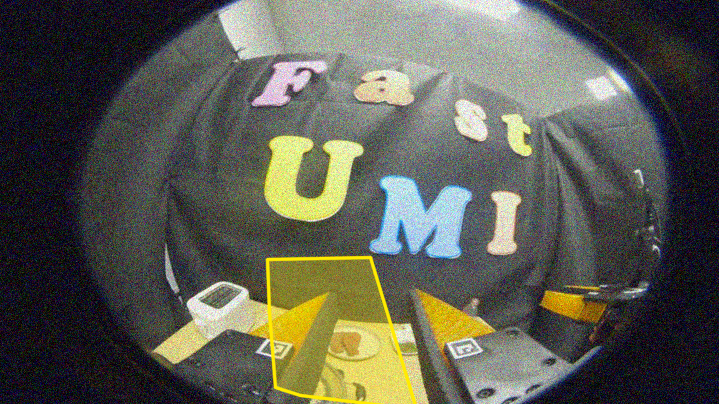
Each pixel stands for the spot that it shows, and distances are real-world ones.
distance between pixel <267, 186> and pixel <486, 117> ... 113.5 cm
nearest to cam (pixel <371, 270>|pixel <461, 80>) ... Pixel <371, 270>
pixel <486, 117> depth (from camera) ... 81.1 cm
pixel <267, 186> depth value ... 69.6 cm
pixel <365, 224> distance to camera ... 71.7 cm
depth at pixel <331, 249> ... 70.8 cm
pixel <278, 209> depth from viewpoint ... 69.3 cm
